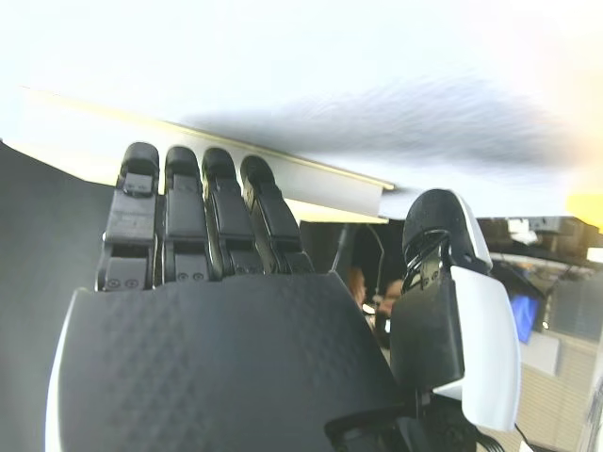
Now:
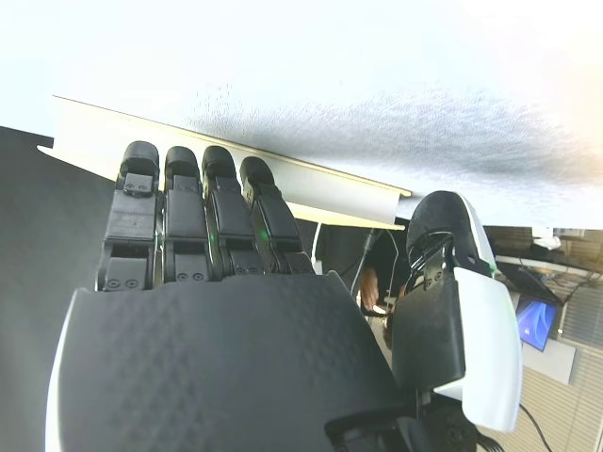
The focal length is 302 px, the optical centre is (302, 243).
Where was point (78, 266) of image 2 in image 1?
[66, 270]
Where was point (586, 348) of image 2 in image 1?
[570, 339]
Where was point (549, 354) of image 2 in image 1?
[534, 346]
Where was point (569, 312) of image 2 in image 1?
[552, 304]
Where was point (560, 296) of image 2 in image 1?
[541, 289]
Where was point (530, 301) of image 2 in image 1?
[514, 295]
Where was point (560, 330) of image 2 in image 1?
[544, 323]
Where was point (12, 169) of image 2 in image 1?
[1, 179]
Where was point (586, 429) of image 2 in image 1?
[573, 418]
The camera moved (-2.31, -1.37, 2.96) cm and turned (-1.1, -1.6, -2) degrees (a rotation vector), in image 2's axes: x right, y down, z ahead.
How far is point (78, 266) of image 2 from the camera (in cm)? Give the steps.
Match in image 1: (66, 270)
Lens distortion: too large to triangulate
Depth ≈ 43.7 cm
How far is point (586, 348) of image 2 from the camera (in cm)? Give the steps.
Match in image 1: (570, 339)
Lens distortion: too large to triangulate
Depth ≈ 160.8 cm
